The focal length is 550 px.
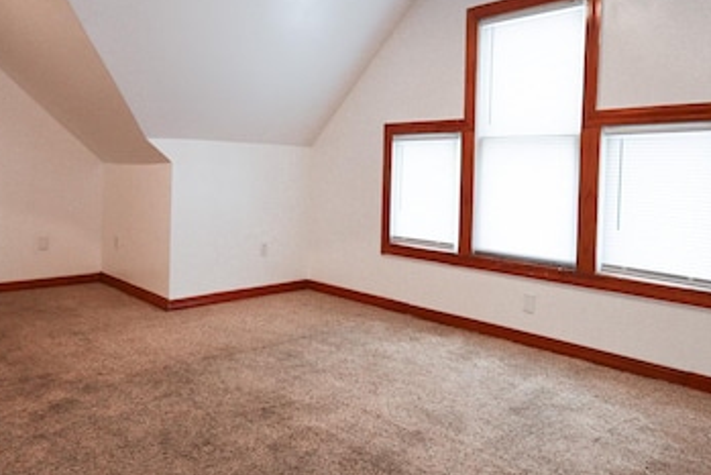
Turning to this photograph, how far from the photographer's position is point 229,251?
4409 mm

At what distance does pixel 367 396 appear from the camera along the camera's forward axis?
267 cm

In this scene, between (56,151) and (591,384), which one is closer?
(591,384)

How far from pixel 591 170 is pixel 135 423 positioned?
8.61ft

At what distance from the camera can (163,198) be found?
414cm

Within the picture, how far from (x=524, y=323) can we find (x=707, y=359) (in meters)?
0.99

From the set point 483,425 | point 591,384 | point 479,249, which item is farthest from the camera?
point 479,249

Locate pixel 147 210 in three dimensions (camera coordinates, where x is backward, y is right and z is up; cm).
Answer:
(-438, -166, 23)

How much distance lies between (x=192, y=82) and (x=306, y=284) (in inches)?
82.0

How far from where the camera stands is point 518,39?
3.39m

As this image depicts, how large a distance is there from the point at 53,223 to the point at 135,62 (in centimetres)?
222

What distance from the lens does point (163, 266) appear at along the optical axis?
4.14 metres

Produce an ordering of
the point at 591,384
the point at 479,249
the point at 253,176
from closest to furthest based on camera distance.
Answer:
1. the point at 591,384
2. the point at 479,249
3. the point at 253,176

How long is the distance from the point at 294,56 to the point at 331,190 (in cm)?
128

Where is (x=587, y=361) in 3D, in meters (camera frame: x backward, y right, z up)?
(-3.18, 1.33, -0.69)

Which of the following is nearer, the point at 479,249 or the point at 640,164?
the point at 640,164

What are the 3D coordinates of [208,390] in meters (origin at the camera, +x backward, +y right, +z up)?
(-2.69, -0.70, -0.72)

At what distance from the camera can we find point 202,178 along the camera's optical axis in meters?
4.21

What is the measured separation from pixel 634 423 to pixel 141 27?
3281mm

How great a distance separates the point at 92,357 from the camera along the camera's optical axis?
310cm

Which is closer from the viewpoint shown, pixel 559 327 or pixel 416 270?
pixel 559 327

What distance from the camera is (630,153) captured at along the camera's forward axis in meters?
2.95

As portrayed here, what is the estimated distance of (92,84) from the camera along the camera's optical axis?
3617mm
